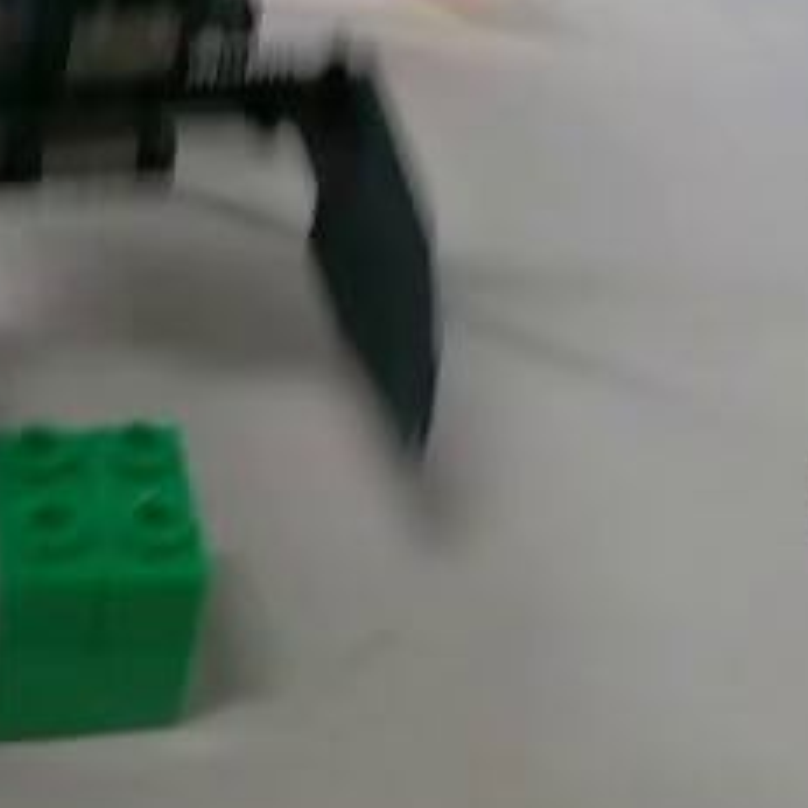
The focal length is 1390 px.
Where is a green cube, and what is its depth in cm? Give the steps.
Location: (99, 568)
Opposite edges: (97, 431), (97, 729)
Size in pixels = 729 - 431 = 298 px
Physical size ≈ 4.6 cm
Distance = focal length · physical size / size in pixels = 1390 · 4.6 / 298 = 21.5 cm
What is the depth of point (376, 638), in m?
0.235
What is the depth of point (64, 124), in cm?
24.8
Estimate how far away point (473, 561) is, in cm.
24.9
